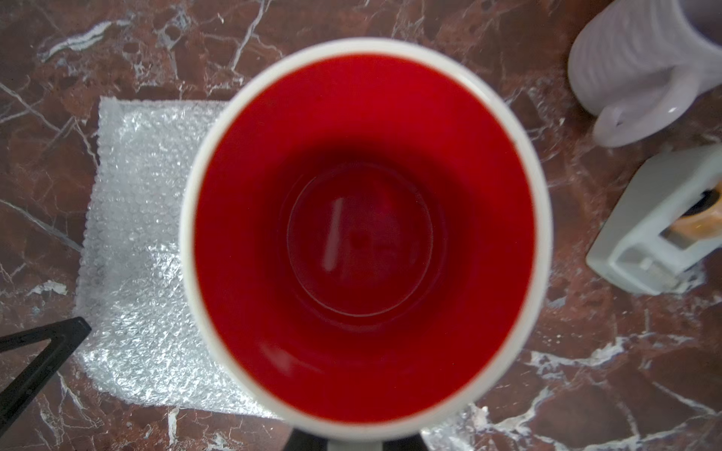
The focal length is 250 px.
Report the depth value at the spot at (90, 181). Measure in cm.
29.7cm

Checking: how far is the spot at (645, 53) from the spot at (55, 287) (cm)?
60.5cm

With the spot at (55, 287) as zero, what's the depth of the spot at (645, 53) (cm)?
-11.5cm

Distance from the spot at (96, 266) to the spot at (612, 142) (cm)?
53.4cm

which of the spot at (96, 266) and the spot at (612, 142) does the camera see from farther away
the spot at (96, 266)

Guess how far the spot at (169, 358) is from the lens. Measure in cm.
28.2cm

